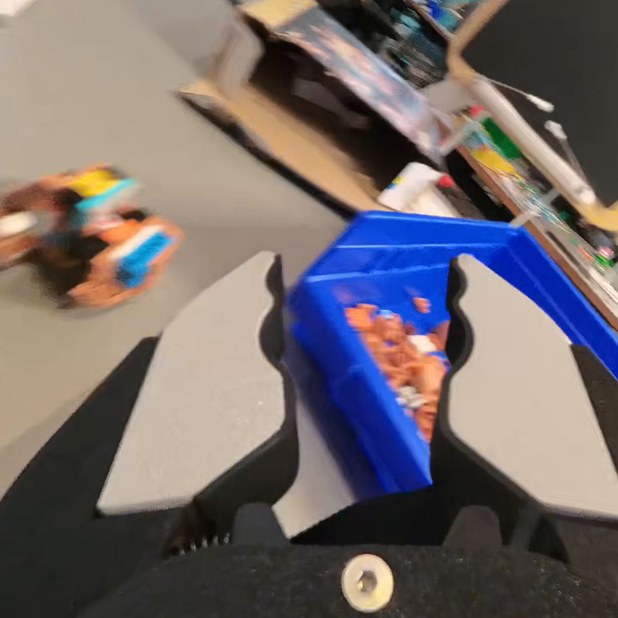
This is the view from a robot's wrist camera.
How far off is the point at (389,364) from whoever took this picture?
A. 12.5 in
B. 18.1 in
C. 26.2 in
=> A
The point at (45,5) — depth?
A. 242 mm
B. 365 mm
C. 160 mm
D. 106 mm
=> B
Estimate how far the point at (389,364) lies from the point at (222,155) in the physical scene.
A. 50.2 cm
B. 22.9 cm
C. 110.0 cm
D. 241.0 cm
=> B
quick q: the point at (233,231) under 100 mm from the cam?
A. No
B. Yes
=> A
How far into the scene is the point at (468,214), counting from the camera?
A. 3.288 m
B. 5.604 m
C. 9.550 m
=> A
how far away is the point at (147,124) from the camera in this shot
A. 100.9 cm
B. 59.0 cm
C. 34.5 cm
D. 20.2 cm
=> C
